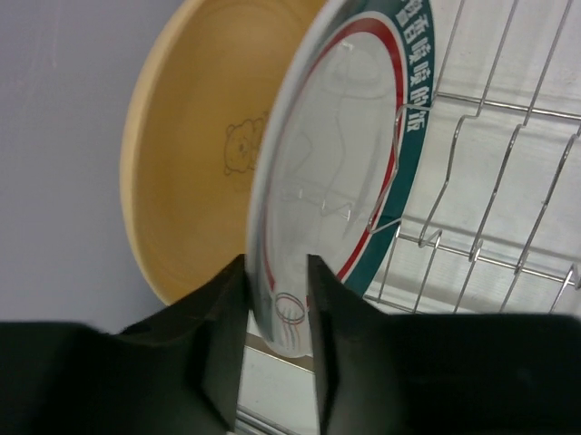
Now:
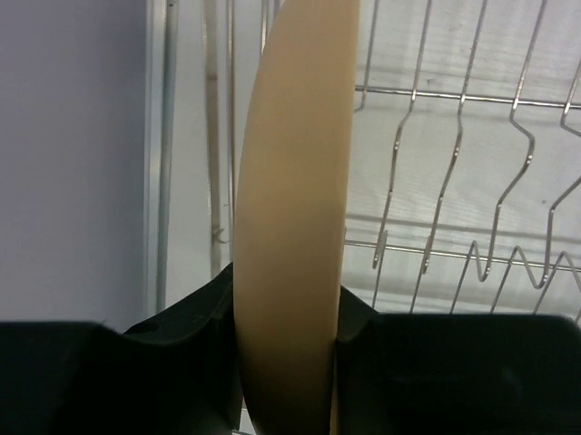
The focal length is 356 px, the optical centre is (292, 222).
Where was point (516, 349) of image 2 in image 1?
on the gripper
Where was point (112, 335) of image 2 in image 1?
on the gripper
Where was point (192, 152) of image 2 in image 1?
hidden
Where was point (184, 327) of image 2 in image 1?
on the gripper
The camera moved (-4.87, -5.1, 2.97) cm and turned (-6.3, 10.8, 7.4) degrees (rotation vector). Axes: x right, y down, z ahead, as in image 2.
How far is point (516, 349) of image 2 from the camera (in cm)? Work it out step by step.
Match in image 1: it moves with the camera, so can't triangulate
Depth by eye ≈ 3.2 cm
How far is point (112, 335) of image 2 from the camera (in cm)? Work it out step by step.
Match in image 1: it moves with the camera, so can't triangulate
Depth by eye ≈ 4.0 cm
